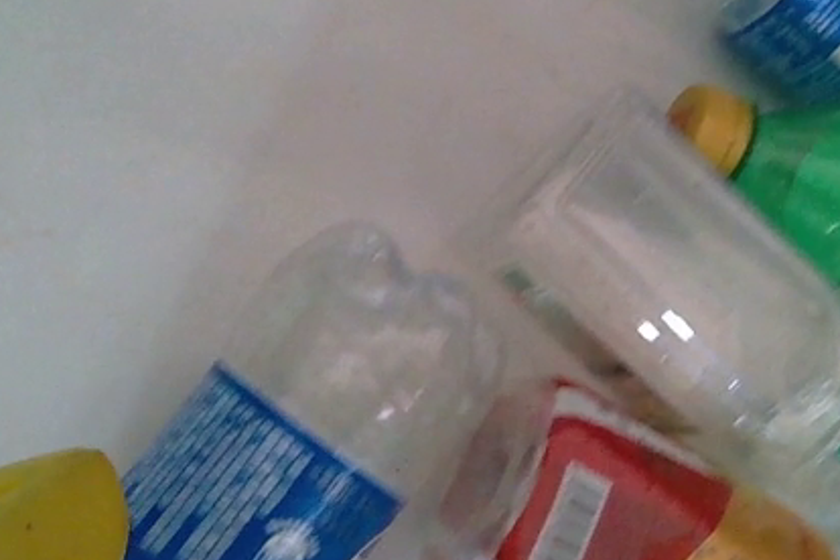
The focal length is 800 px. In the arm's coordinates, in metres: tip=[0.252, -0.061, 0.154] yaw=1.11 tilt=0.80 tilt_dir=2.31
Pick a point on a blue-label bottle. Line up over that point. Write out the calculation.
Blue-label bottle: at (262, 508)
Where the gripper would land: (379, 461)
Error right in the image: about -0.024 m
Error up in the image: about -0.008 m
Image right, in the arm's axes = (cos(yaw), sin(yaw)) = (cos(1.11), sin(1.11)) = (0.445, 0.896)
Image up, in the arm's axes = (-sin(yaw), cos(yaw)) = (-0.896, 0.445)
Move = error right * image right + error up * image up = -0.024 * (0.445, 0.896) + (-0.008) * (-0.896, 0.445) = (-0.004, -0.025) m
Target = tip + move = (0.252, -0.061) + (-0.004, -0.025) = (0.248, -0.086) m
Distance to move = sqrt((-0.004)^2 + (-0.025)^2) = 0.025 m
Lined up before moving (within 0.02 m)? 0.025 >= 0.02, so no
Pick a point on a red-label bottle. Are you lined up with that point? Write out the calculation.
Red-label bottle: at (638, 556)
Where the gripper would land: (379, 461)
Error right in the image: about 0.058 m
Error up in the image: about -0.022 m
Image right, in the arm's axes = (cos(yaw), sin(yaw)) = (cos(1.11), sin(1.11)) = (0.445, 0.896)
Image up, in the arm's axes = (-sin(yaw), cos(yaw)) = (-0.896, 0.445)
Move = error right * image right + error up * image up = 0.058 * (0.445, 0.896) + (-0.022) * (-0.896, 0.445) = (0.046, 0.042) m
Target = tip + move = (0.252, -0.061) + (0.046, 0.042) = (0.298, -0.019) m
Distance to move = sqrt(0.046^2 + 0.042^2) = 0.062 m
Lined up (within 0.02 m)? 0.062 >= 0.02, so no
